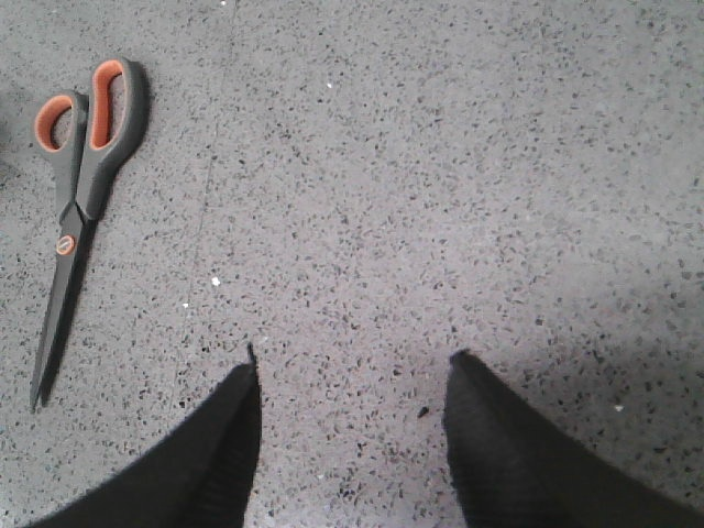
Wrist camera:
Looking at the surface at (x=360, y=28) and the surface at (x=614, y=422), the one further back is the surface at (x=360, y=28).
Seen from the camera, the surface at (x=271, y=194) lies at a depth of 25.9 cm.
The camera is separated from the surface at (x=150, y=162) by 29.6 cm.
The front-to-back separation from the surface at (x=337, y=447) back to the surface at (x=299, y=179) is 5.2 cm.
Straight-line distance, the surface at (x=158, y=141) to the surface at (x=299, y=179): 9.7 cm.
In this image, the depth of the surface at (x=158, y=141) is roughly 29.9 cm.
